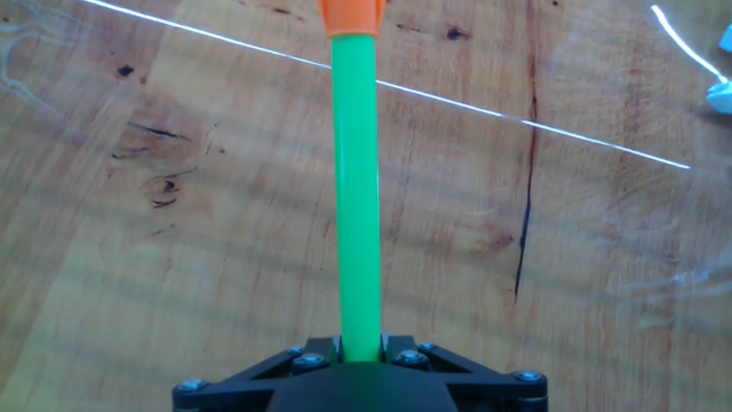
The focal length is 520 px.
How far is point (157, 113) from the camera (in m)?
0.344
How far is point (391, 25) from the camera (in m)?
0.383
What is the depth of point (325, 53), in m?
0.370
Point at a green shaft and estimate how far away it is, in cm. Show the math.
Position in the image: (355, 47)
Edges: (336, 199), (377, 197)
Size in pixels = √((377 − 336)² + (199 − 197)²) = 41 px
Real size ≈ 1.1 cm
Distance = focal length × real size ÷ size in pixels = 520 × 1.1 ÷ 41 = 14.0 cm
